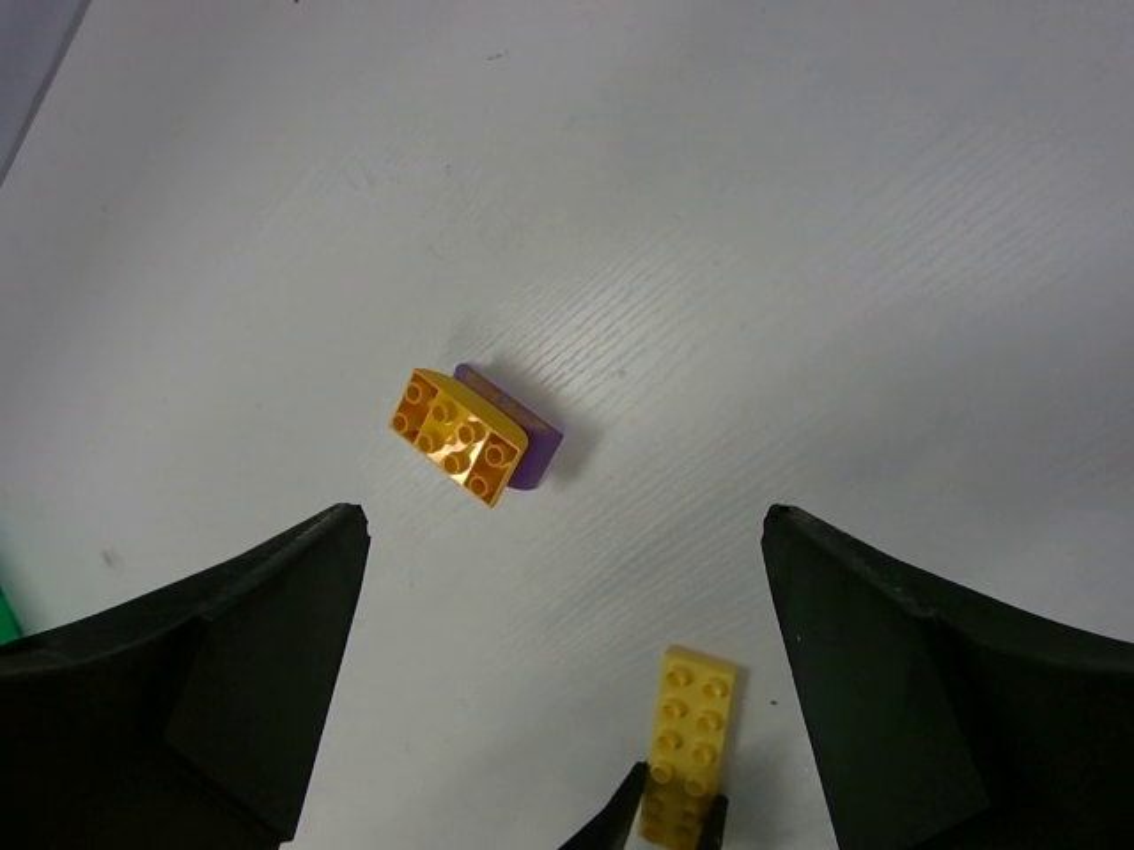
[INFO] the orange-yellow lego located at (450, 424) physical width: 35mm
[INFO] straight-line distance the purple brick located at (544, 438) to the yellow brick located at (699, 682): 125mm
